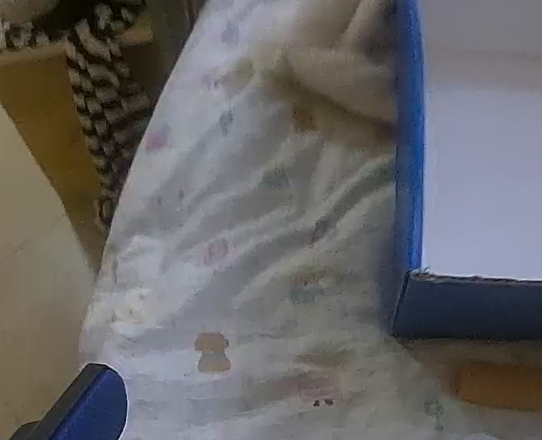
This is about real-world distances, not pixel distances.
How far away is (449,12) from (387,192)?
139 mm

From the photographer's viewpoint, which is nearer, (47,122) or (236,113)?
(236,113)

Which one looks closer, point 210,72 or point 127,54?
point 210,72

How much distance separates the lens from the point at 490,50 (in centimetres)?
35.4

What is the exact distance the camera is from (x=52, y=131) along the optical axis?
0.883m

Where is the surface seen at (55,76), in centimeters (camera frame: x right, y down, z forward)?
(-34.9, -22.5, 74.8)

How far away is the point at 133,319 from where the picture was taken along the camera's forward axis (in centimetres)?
29.6

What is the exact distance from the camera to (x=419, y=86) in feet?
0.686

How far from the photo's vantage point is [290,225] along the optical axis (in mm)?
336

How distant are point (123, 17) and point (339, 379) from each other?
60.2cm

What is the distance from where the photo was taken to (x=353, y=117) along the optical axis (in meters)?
0.389

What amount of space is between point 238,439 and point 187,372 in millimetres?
47

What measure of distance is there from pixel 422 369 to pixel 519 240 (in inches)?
4.11

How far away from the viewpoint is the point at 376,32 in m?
0.362

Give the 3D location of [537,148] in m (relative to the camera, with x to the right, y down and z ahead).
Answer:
(0.182, -0.050, 0.318)

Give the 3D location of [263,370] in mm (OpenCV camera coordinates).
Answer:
(-5, 82, 275)

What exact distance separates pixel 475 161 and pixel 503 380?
0.486 feet

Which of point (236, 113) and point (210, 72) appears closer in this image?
point (236, 113)

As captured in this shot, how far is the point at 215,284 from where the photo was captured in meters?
0.309

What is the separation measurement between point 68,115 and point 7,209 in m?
0.444

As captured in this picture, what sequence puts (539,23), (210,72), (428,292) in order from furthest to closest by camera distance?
(210,72)
(539,23)
(428,292)

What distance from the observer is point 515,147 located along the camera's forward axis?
32.2 centimetres

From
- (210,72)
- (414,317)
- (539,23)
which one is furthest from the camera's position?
(210,72)
